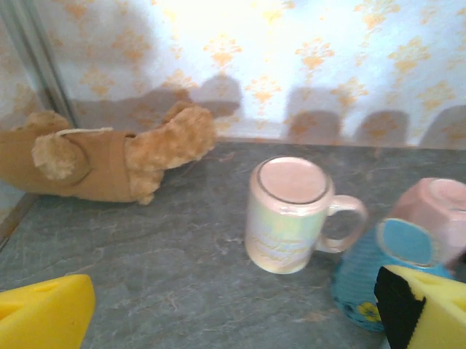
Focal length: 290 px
Q1. Which side would I find the teal mug near (x=360, y=269) on relative to my fingers, left or right?
A1. right

Q2. Which side would I find the teddy bear on relative to my fingers, left or right?
A2. left

Q3. Which side would I find the cream mug near (x=286, y=214) on relative to my fingers, left or right?
A3. right

Q4. Which side would I find the pink mug near (x=433, y=211) on relative to my fingers, left or right?
A4. right

Q5. How much distance separates the camera from the pink mug near (x=433, y=211)? A rough figure will do. Write numbers in words.
A5. twenty-eight centimetres

Q6. fingertips to the teddy bear, forward component along the tool axis only? A rough figure will do. Write numbers in words.
A6. twenty-five centimetres

